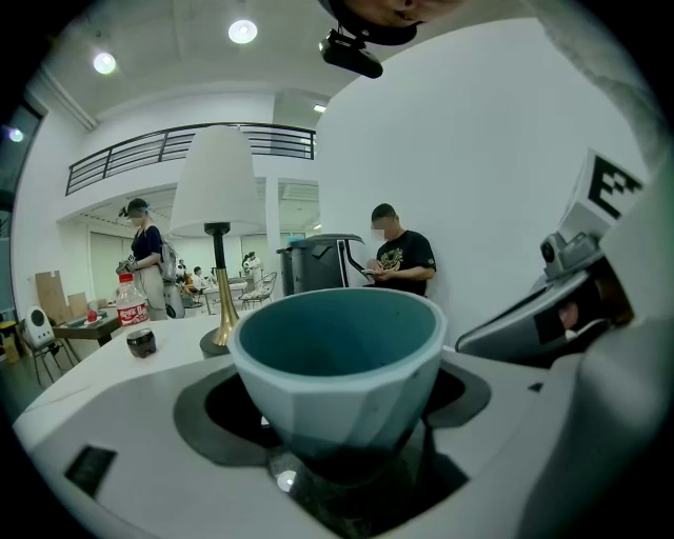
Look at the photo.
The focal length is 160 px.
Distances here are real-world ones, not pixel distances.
Query: Between the point at 347,134 and the point at 416,177, how far is it?
Result: Roughly 4.0 ft
Query: I want to know how far the point at 317,153 is from the camera.
Result: Roughly 7.5 ft
Query: From the point at 387,134, how far is the point at 434,295?
Result: Roughly 4.7 ft
Query: From the camera, how far is the point at 257,300?
Result: Roughly 5.3 ft
Query: How far is the point at 347,134 from me, looking through this camera?
Result: Roughly 5.3 ft
Query: What's the depth of the point at 387,134 in this frame?
Result: Roughly 3.8 ft
